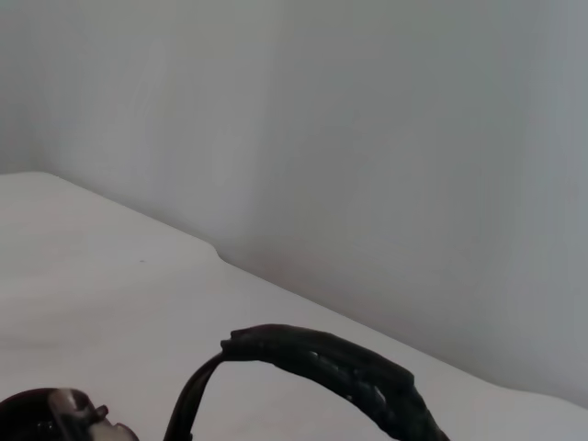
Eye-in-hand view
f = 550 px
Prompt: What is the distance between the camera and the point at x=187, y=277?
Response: 0.573 m

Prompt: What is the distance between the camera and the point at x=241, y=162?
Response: 0.626 m

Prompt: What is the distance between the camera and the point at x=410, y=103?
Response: 0.482 m

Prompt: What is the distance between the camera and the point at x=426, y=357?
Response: 0.477 m

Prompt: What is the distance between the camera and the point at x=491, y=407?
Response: 0.419 m

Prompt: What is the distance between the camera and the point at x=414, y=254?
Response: 0.508 m

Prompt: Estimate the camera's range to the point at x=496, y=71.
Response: 0.432 m

